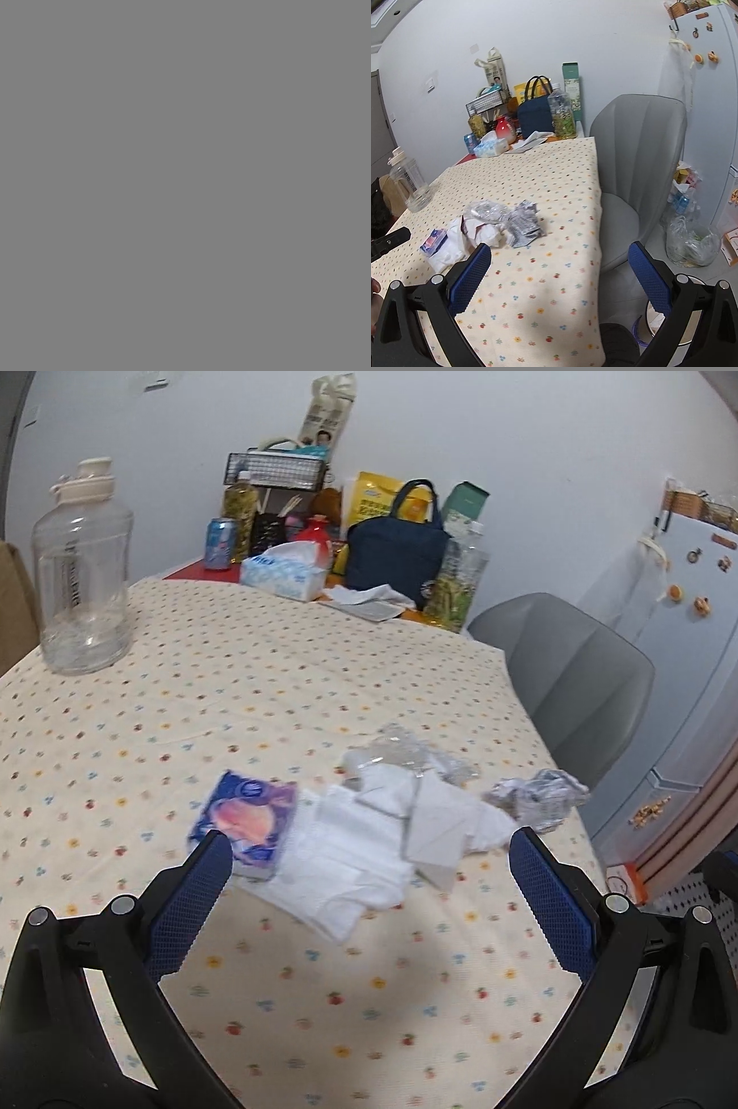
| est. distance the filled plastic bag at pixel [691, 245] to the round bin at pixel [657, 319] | 0.46 m |
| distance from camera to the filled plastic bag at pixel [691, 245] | 0.67 m |
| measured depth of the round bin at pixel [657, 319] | 0.43 m |
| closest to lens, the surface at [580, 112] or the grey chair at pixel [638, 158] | The grey chair at pixel [638, 158] |
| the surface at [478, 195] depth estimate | 0.44 m |
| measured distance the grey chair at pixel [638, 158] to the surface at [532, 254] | 0.56 m |
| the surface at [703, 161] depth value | 0.76 m |
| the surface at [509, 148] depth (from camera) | 0.75 m |
